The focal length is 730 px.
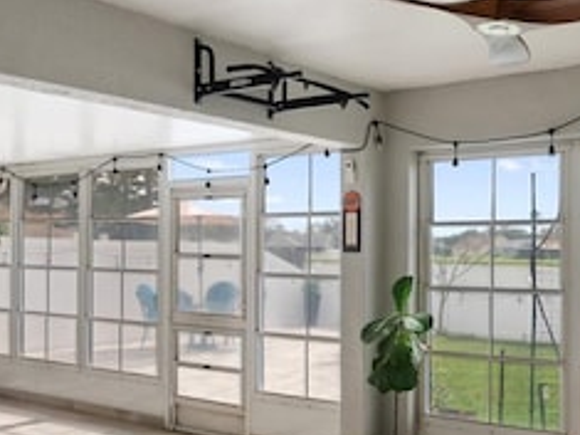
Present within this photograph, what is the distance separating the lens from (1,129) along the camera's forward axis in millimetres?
6139

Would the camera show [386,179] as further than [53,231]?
No

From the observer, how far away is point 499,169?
4.30 meters

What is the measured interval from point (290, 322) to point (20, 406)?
339cm

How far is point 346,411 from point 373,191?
140 cm

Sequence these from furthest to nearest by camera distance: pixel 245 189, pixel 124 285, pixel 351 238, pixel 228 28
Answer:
pixel 124 285 > pixel 245 189 > pixel 351 238 > pixel 228 28

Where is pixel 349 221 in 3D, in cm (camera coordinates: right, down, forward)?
(40, 3, 466)

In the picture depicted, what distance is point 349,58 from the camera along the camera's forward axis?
398 centimetres

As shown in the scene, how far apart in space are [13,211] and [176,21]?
5318 mm

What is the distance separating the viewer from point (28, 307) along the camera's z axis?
8.01 meters

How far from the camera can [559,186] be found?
4.01 metres

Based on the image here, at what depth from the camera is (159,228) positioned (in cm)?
670

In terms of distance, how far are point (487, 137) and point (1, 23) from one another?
2.51 metres

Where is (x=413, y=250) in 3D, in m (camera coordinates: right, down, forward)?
(0.79, 0.21, 4.59)

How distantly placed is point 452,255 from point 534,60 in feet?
4.27

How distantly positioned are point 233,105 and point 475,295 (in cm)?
179

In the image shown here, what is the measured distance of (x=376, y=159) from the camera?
469cm

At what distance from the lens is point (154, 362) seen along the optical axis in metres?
6.67

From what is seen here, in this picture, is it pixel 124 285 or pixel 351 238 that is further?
pixel 124 285

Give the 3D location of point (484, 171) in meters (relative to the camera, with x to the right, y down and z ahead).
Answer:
(1.20, -0.28, 4.37)

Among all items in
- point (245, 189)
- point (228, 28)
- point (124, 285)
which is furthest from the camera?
point (124, 285)

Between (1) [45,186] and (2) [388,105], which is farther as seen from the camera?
(1) [45,186]

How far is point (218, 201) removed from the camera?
20.4 feet
